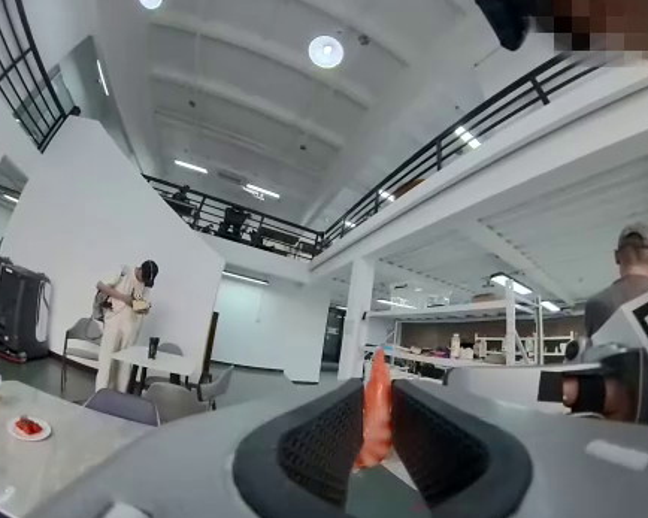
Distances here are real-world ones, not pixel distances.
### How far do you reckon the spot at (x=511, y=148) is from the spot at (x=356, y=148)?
about 4.53 m

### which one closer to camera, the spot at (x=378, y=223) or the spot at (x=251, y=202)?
the spot at (x=378, y=223)

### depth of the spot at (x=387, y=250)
about 2.69 m

